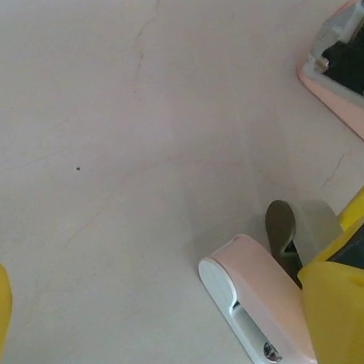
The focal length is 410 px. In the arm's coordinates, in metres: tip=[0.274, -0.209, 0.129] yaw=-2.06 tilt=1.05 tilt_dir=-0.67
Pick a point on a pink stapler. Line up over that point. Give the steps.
Pink stapler: pixel (273, 297)
Spot straight below the gripper: (87, 338)
Error right in the image ≈ 0.077 m
Error up in the image ≈ 0.014 m
Image right, in the arm's axes = (cos(yaw), sin(yaw)) = (cos(-2.06), sin(-2.06)) = (-0.470, -0.883)
Image up, in the arm's axes = (-sin(yaw), cos(yaw)) = (0.883, -0.470)
Move = error right × image right + error up × image up = 0.077 × (-0.470, -0.883) + 0.014 × (0.883, -0.470) = (-0.024, -0.075) m
Goal = tip + move = (0.274, -0.209) + (-0.024, -0.075) = (0.250, -0.284) m
Length of the move = √((-0.024)² + (-0.075)²) = 0.079 m
Lined up before the move (within 0.02 m)? 0.079 ≥ 0.02, so no
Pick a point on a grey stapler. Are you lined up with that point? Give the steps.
Grey stapler: pixel (311, 223)
Spot straight below the gripper: (87, 338)
Error right in the image ≈ 0.107 m
Error up in the image ≈ 0.051 m
Image right, in the arm's axes = (cos(yaw), sin(yaw)) = (cos(-2.06), sin(-2.06)) = (-0.470, -0.883)
Image up, in the arm's axes = (-sin(yaw), cos(yaw)) = (0.883, -0.470)
Move = error right × image right + error up × image up = 0.107 × (-0.470, -0.883) + 0.051 × (0.883, -0.470) = (-0.005, -0.118) m
Goal = tip + move = (0.274, -0.209) + (-0.005, -0.118) = (0.269, -0.327) m
Length of the move = √((-0.005)² + (-0.118)²) = 0.118 m
Lined up (within 0.02 m)? 0.118 ≥ 0.02, so no
